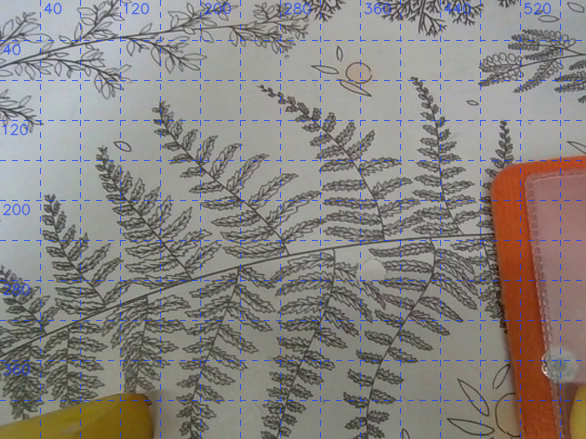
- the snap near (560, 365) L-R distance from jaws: Right by 2 inches.
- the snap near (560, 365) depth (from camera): 4 inches.
